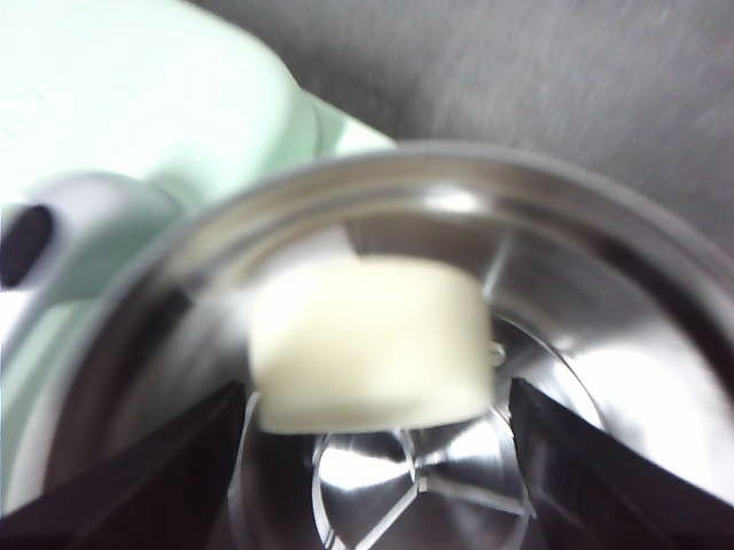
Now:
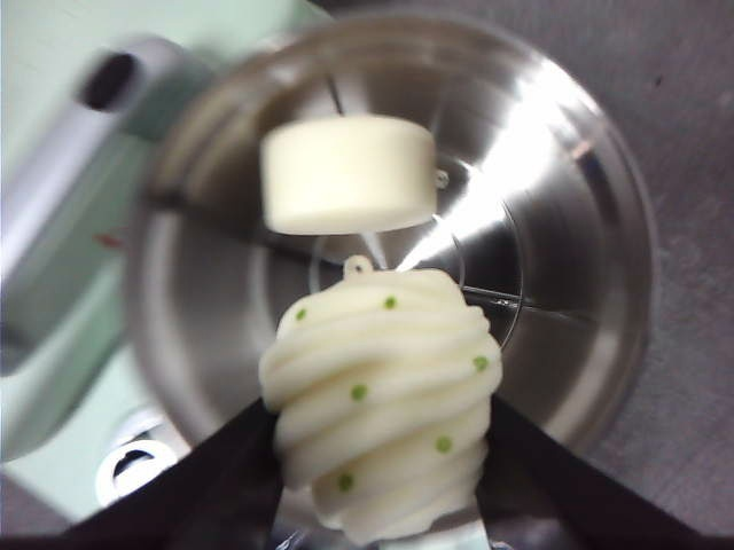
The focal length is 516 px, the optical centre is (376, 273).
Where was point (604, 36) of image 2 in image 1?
[691, 117]
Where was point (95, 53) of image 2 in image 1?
[40, 185]
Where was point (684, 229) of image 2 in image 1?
out of view
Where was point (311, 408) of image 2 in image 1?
out of view
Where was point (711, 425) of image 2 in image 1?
out of view
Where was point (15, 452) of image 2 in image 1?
out of view
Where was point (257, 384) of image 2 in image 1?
out of view
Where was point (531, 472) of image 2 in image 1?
on the gripper
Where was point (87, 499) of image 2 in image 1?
out of view
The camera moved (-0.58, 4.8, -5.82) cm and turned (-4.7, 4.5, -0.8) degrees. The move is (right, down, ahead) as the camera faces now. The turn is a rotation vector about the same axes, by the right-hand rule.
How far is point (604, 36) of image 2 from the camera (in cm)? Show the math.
Same point in image 1: (691, 117)
Lens distortion: small
With the camera's turn undone = (691, 117) rotated by (4.7, -4.5, 0.8) degrees = (648, 82)
Shift in y = 82 - 36 = 46 px
Pixels from centre = 82 - 273 = -191 px
Depth = (focal length · move down - pixels from centre · move ahead) / shift = (516 · 4.8 - (-191) · (-5.82)) / 46 = (2476.8 - 1111.62) / 46 = 1365.18 / 46 = 29.7 cm
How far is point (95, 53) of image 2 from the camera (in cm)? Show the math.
Same point in image 1: (40, 185)
Lens distortion: small
With the camera's turn undone = (40, 185) rotated by (4.7, -4.5, 0.8) degrees = (-26, 129)
Shift in x = -26 - 95 = -121 px
Pixels from centre = -26 - 376 = -402 px
Depth = (focal length · move right - pixels from centre · move ahead) / shift = (516 · (-0.58) - (-402) · (-5.82)) / (-121) = (-299.28 - 2339.64) / (-121) = -2638.92 / (-121) = 21.8 cm
